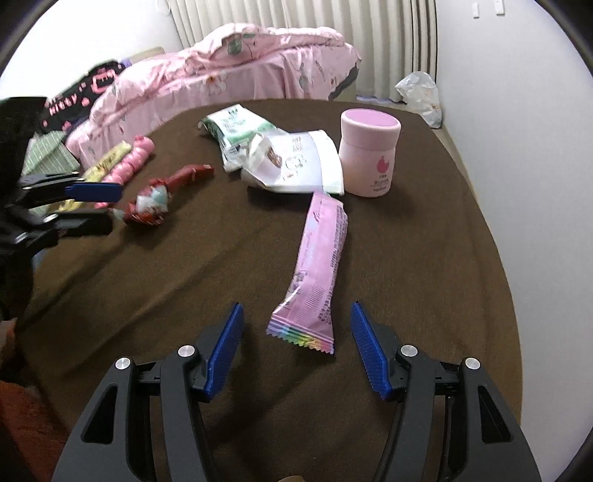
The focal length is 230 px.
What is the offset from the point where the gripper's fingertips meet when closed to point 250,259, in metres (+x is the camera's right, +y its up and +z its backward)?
(-0.032, 0.029, -0.023)

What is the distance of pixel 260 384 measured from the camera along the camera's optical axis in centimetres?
10.2

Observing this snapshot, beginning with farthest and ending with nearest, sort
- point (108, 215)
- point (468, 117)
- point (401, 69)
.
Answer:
point (401, 69), point (468, 117), point (108, 215)

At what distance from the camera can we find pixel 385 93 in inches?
66.52

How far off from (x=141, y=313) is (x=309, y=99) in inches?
17.51

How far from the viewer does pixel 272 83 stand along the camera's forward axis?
17.95 inches

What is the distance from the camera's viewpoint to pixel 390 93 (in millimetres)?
1665

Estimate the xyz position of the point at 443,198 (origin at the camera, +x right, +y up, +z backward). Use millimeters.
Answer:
(143, 49, -186)

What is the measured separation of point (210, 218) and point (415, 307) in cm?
16.6

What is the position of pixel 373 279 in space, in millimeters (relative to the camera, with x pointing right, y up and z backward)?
(48, -19, -137)

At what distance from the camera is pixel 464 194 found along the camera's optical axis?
191mm

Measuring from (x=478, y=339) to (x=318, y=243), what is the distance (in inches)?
4.80

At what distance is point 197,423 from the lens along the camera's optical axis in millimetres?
45

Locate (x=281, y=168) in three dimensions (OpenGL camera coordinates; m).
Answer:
(-0.013, 0.069, -0.189)

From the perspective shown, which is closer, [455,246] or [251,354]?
[251,354]

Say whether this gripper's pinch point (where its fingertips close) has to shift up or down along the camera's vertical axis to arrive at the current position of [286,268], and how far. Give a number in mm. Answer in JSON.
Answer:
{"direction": "up", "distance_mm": 24}

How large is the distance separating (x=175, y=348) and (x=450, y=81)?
6.142 ft

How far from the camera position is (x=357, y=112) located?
0.161 metres

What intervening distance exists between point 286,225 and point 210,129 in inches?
8.46

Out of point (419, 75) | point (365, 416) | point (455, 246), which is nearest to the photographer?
point (365, 416)

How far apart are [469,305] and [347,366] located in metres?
0.093

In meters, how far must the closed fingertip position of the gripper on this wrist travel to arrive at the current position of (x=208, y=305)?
0.056

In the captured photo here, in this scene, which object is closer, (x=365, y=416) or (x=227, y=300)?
(x=365, y=416)

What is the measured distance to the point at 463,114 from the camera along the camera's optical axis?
0.863 meters

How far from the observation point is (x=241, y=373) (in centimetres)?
10.6

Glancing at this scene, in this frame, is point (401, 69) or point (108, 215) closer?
point (108, 215)

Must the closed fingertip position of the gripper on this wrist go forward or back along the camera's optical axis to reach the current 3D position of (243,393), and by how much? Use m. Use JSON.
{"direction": "back", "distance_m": 0.031}
